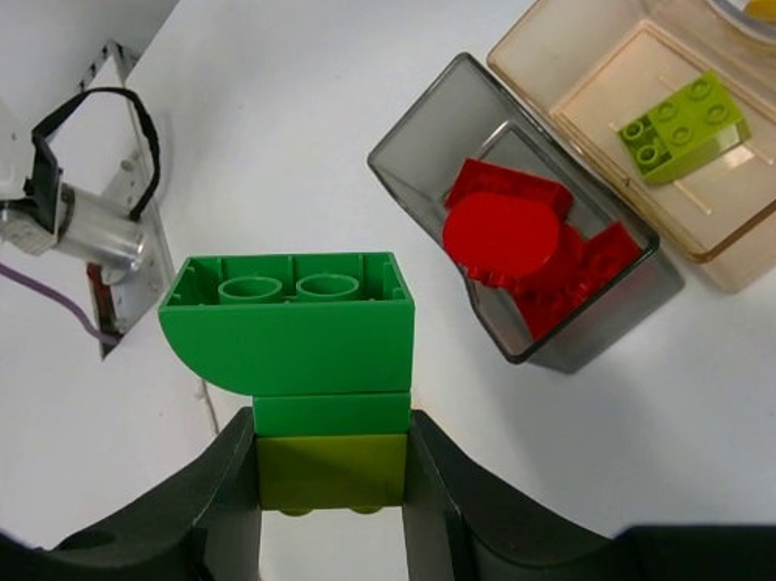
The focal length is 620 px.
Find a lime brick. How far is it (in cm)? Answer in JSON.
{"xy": [684, 128], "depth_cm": 28.4}
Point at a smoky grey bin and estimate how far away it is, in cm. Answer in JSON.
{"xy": [435, 148], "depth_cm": 36.8}
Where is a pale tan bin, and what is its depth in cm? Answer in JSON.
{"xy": [583, 128], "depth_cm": 34.4}
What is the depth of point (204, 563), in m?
0.074
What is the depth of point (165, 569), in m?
0.061
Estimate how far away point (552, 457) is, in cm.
31.7
